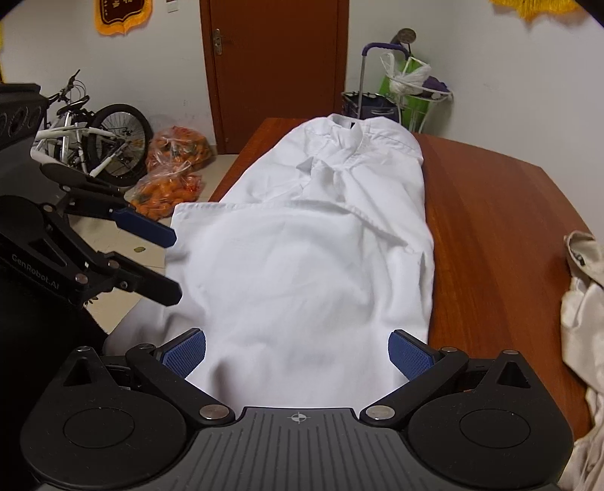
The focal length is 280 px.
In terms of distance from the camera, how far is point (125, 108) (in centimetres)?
163.5

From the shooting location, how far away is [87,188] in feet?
0.59

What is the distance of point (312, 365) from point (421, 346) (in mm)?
76

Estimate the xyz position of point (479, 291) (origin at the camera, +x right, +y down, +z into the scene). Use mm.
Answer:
(188, 29, 251)

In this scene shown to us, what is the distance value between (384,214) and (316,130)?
0.23m

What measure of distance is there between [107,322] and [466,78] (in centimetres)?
193.1

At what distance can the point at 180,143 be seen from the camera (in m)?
1.80

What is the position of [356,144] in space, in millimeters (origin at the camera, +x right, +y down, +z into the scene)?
(75, -158, 346)

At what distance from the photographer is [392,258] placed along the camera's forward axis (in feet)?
0.71

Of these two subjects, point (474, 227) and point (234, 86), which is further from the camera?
point (234, 86)

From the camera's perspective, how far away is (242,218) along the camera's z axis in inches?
9.16

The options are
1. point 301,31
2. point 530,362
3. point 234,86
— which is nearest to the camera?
point 530,362

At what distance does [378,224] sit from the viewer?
23.2 centimetres

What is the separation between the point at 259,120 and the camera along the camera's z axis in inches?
72.92

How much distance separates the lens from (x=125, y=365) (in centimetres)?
7.2

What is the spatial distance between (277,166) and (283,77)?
1665 millimetres

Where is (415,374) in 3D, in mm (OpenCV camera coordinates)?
(47, 46, 102)

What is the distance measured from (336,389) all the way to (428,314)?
0.10 meters

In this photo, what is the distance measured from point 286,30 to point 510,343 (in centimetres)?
191.7

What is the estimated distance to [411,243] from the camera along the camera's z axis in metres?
0.24

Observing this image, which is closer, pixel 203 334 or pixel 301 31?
pixel 203 334

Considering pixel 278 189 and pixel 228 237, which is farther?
pixel 278 189

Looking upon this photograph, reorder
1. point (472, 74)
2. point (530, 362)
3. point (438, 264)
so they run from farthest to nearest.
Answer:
point (472, 74) → point (438, 264) → point (530, 362)
